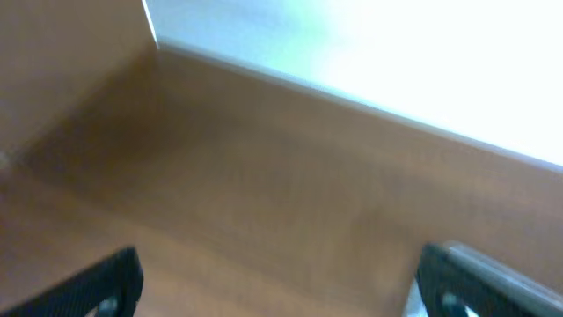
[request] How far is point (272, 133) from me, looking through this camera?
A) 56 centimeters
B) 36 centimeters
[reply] A) 56 centimeters
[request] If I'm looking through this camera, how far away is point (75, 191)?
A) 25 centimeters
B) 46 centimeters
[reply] B) 46 centimeters
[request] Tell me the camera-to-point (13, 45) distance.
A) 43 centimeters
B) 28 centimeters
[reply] A) 43 centimeters
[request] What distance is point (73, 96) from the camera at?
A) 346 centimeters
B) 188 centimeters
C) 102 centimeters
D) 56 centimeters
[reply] D) 56 centimeters
